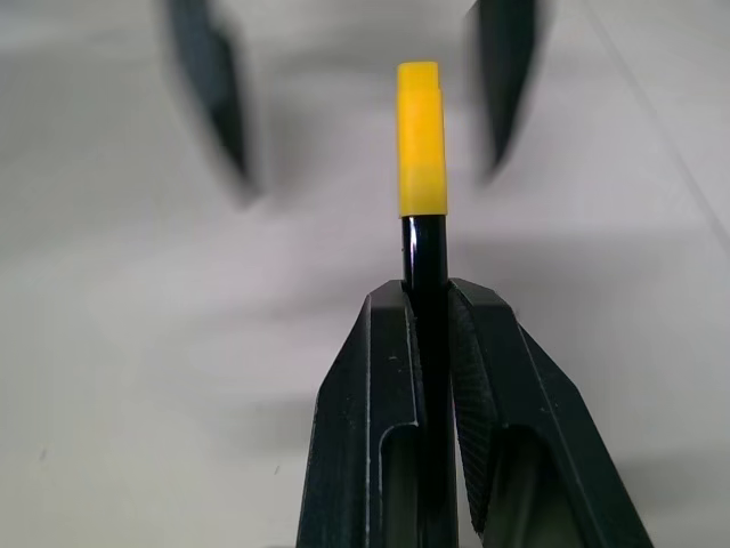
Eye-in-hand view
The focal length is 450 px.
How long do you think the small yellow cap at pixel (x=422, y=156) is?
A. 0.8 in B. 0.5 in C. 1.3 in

C

